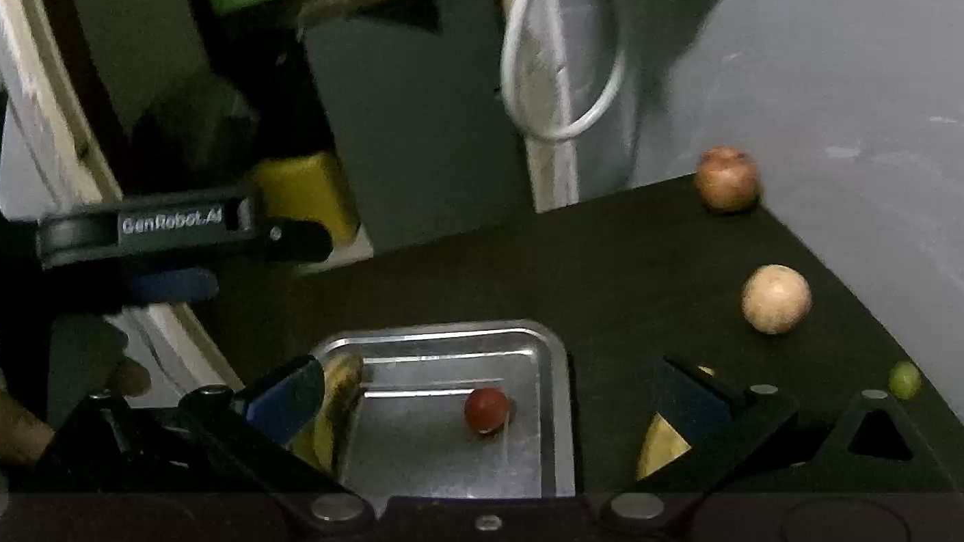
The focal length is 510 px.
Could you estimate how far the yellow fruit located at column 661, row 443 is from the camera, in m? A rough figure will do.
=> 0.26 metres
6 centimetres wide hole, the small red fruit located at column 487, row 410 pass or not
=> yes
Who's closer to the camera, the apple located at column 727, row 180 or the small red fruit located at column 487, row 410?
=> the small red fruit
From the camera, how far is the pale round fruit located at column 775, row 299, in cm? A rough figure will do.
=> 32 centimetres
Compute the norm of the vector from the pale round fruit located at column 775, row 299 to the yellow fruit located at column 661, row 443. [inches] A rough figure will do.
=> 6 inches
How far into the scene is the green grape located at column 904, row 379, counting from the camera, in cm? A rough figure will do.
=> 26 centimetres
